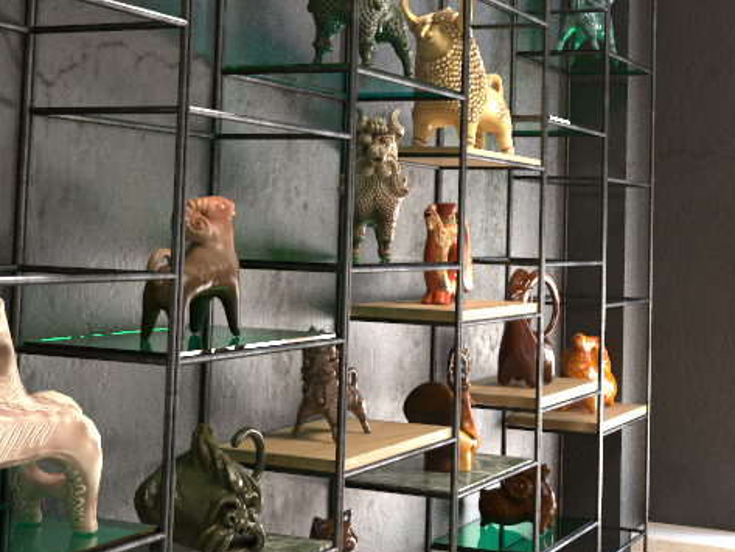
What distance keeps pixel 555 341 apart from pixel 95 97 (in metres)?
2.32

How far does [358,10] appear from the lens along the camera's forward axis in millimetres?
2277

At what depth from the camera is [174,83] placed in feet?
7.48

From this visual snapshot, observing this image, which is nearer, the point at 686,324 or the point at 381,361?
the point at 381,361

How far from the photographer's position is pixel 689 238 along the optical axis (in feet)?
14.3

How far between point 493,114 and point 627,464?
1.57 metres

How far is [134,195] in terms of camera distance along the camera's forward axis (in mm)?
2197

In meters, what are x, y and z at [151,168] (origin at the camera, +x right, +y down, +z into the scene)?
(-0.35, -0.18, 2.24)

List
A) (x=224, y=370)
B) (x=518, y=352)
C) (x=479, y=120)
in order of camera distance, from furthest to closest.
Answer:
(x=518, y=352) > (x=479, y=120) > (x=224, y=370)

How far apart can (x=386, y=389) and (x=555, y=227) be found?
4.01 ft

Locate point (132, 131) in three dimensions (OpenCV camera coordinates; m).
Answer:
(-0.37, -0.23, 2.18)

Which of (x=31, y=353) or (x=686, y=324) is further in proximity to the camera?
(x=686, y=324)

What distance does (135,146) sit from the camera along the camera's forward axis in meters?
2.19

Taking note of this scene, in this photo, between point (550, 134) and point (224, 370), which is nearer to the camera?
point (224, 370)

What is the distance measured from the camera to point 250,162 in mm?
2513

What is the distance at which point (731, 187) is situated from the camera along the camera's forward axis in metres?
4.29

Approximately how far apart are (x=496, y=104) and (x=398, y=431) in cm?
81

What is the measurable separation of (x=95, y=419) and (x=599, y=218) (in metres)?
2.35

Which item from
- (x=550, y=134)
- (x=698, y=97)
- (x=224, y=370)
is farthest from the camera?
(x=698, y=97)

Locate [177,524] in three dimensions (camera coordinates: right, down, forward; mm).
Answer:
(-264, 343, 1973)

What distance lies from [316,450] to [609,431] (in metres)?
1.50

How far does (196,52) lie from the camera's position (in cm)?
233

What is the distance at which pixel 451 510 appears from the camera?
2.74 metres
